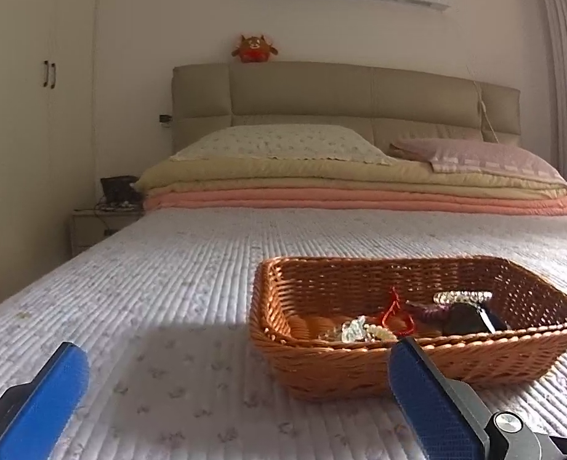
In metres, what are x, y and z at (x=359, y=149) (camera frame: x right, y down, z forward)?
(0.261, -0.272, 1.249)

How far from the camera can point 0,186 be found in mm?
1117

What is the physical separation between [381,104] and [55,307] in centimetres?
171.5

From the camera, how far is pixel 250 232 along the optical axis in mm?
830

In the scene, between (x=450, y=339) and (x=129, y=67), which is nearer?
(x=450, y=339)

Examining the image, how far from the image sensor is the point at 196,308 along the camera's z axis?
41.3 centimetres

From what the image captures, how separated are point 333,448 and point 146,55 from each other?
6.834ft

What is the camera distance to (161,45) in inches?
71.01

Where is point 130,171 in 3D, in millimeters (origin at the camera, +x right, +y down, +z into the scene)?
(-829, -323, 1934)

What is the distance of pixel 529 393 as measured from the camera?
244 mm

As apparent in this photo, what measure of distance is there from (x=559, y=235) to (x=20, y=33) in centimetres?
205.0

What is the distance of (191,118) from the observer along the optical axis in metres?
1.753

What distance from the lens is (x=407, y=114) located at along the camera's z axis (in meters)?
1.762

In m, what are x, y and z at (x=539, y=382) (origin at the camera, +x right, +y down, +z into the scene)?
(0.229, 0.129, 0.256)

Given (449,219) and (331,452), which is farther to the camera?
(449,219)

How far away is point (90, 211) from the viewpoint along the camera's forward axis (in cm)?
164.4

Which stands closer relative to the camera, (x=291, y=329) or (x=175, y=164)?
(x=291, y=329)

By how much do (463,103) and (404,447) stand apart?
1973 millimetres

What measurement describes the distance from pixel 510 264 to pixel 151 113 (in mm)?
1900

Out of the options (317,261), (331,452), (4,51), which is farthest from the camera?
(4,51)

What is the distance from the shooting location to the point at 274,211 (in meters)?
1.139

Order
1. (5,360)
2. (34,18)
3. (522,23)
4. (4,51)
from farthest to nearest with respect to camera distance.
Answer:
(522,23), (34,18), (4,51), (5,360)

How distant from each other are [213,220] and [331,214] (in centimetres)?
34.9
